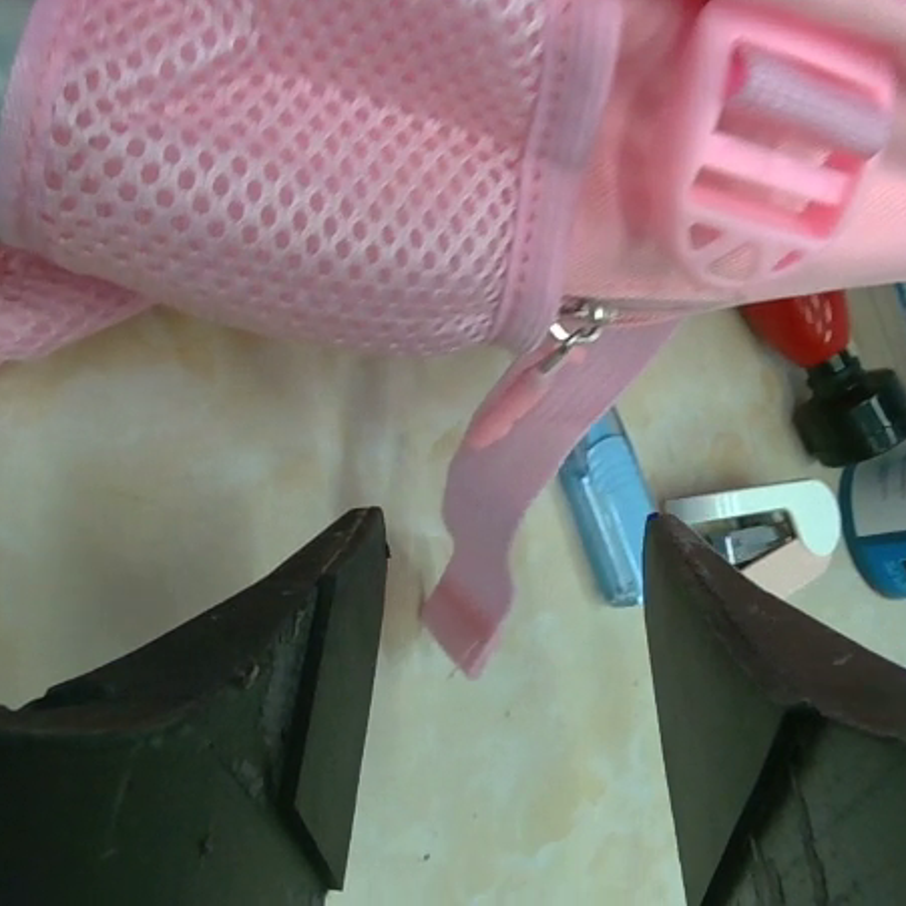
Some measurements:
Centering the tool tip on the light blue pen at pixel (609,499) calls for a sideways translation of 0.029 m right.
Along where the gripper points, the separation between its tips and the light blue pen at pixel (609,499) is 0.063 m.
